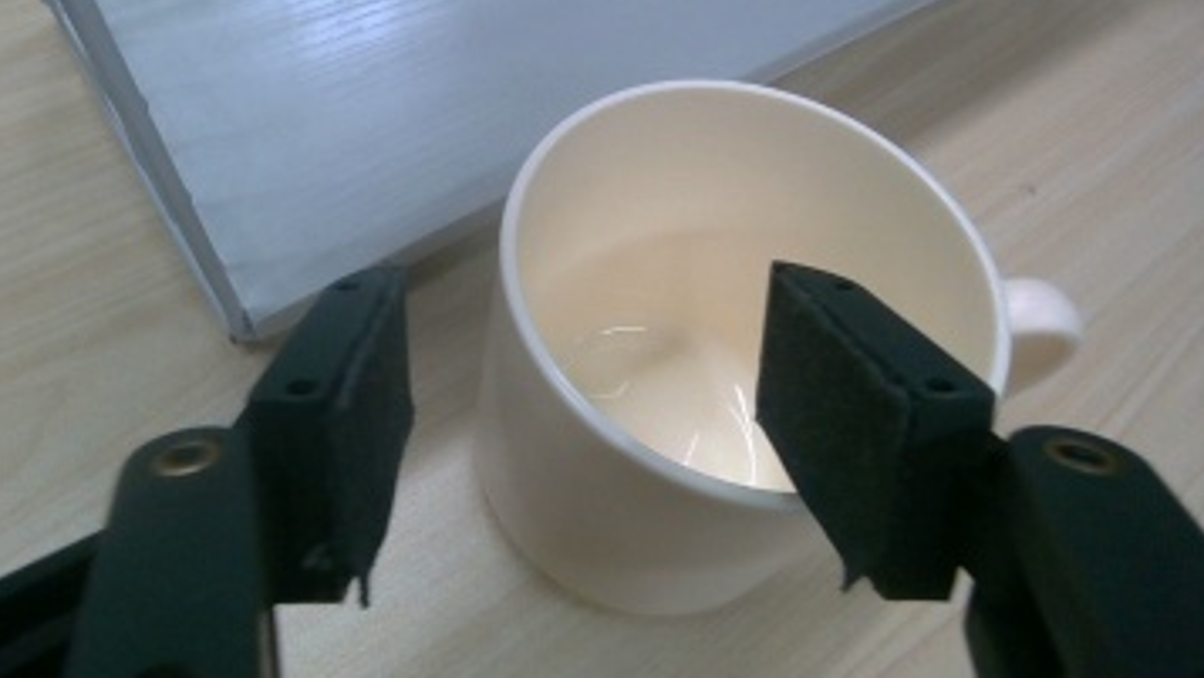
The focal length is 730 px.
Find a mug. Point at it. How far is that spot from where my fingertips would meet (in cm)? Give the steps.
Where the fingertips would meet: pixel (578, 322), depth ≈ 11.4 cm
Mug: pixel (595, 527), depth ≈ 12.8 cm
Forward = object depth − fingertip depth = 12.8 − 11.4 = 1.4 cm
Right of the fingertips ≈ 0.4 cm
Down from the fingertips ≈ 3.7 cm
Distance = √(forward² + right² + down²) = √(1.4² + 0.4² + 3.7²) = 4.0 cm
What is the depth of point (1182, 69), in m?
0.306
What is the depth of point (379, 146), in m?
0.223
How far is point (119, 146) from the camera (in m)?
0.233
